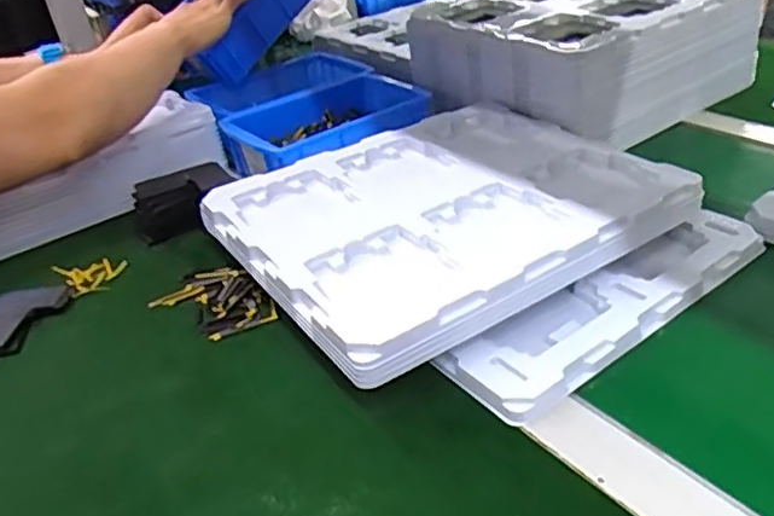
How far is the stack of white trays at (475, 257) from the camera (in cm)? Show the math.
Opposite edges: (323, 352), (688, 171)
Physical size ≈ 33.9 cm
Apparent size = √((688 − 323)² + (352 − 171)²) = 407 px
Focal length ≈ 700 px
Distance from the camera = focal length × physical size ÷ apparent size = 700 × 33.9 ÷ 407 = 58.3 cm
